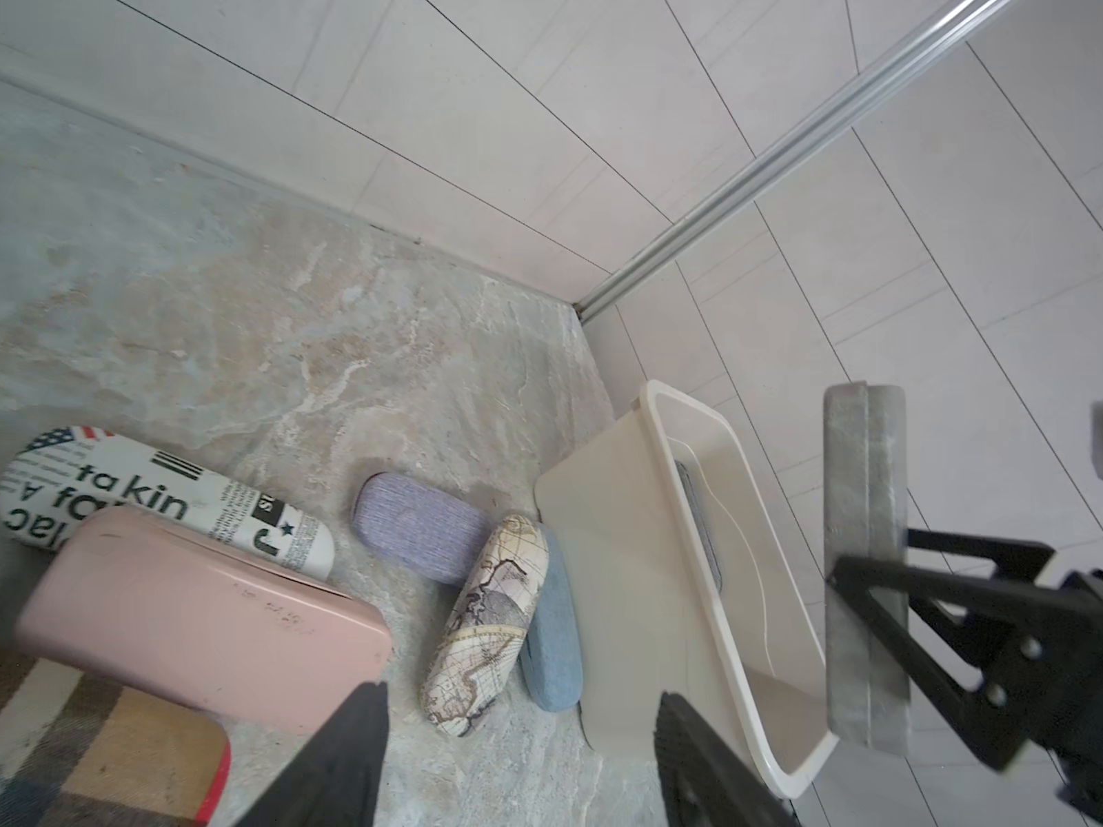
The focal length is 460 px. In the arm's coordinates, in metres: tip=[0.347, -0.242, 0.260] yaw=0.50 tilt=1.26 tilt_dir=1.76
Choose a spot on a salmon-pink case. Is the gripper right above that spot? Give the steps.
Salmon-pink case: pixel (161, 610)
Going straight down, the gripper lands at: (210, 767)
Error right in the picture ≈ -0.045 m
Error up in the picture ≈ 0.054 m
Picture right, in the arm's axes = (cos(yaw), sin(yaw)) = (cos(0.50), sin(0.50)) = (0.878, 0.479)
Picture up, in the arm's axes = (-sin(yaw), cos(yaw)) = (-0.479, 0.878)
Move = error right × picture right + error up × picture up = -0.045 × (0.878, 0.479) + 0.054 × (-0.479, 0.878) = (-0.065, 0.026) m
Target = tip + move = (0.347, -0.242) + (-0.065, 0.026) = (0.282, -0.216) m
Length of the move = √((-0.065)² + 0.026²) = 0.070 m
Lined up (within 0.02 m)? 0.070 ≥ 0.02, so no
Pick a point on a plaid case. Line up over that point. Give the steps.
Plaid case: pixel (18, 739)
Going straight down, the gripper lands at: (210, 767)
Error right in the picture ≈ -0.071 m
Error up in the picture ≈ 0.003 m
Picture right, in the arm's axes = (cos(yaw), sin(yaw)) = (cos(0.50), sin(0.50)) = (0.878, 0.479)
Picture up, in the arm's axes = (-sin(yaw), cos(yaw)) = (-0.479, 0.878)
Move = error right × picture right + error up × picture up = -0.071 × (0.878, 0.479) + 0.003 × (-0.479, 0.878) = (-0.064, -0.031) m
Target = tip + move = (0.347, -0.242) + (-0.064, -0.031) = (0.283, -0.273) m
Length of the move = √((-0.064)² + (-0.031)²) = 0.071 m
Lined up to begin with (within 0.02 m)? 0.071 ≥ 0.02, so no
